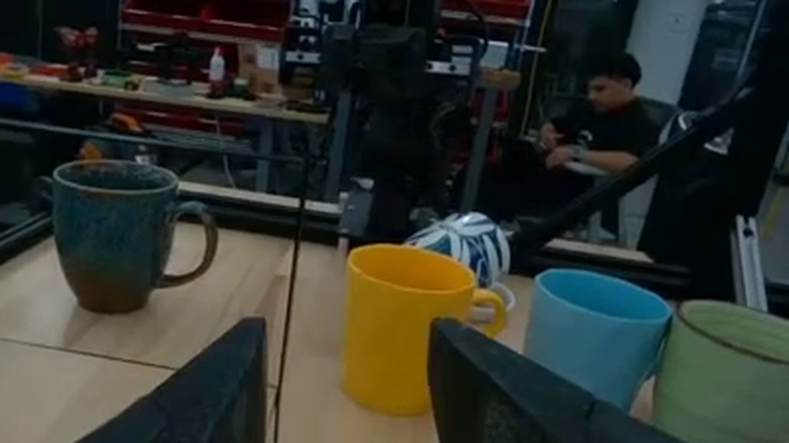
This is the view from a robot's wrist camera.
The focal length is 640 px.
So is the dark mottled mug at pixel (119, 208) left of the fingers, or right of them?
Left.

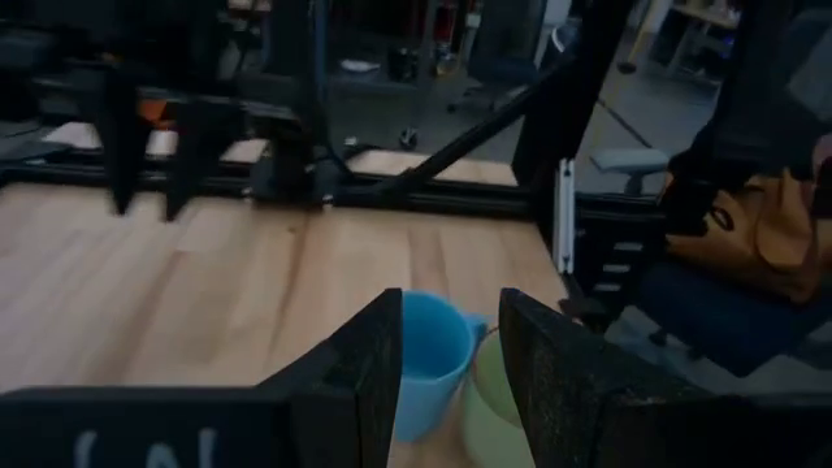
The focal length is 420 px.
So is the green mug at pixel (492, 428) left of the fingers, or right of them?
Right.

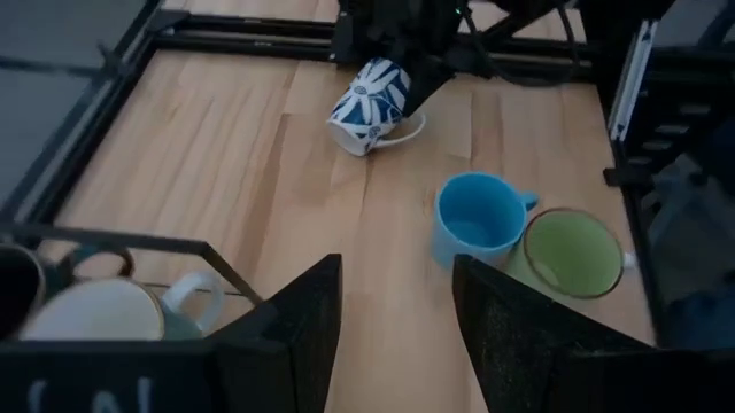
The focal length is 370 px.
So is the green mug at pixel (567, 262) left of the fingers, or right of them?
Right.

